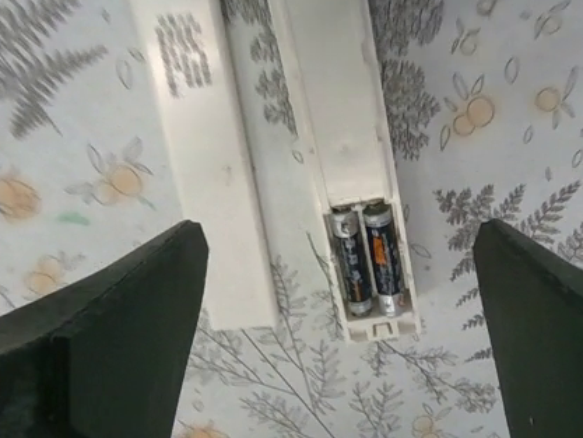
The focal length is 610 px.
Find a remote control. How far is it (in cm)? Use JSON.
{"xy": [325, 80], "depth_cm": 18.7}
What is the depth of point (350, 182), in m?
0.20
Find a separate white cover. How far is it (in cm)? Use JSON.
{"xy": [196, 122], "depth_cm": 21.2}
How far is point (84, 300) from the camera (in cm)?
9.2
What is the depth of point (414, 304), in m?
0.22
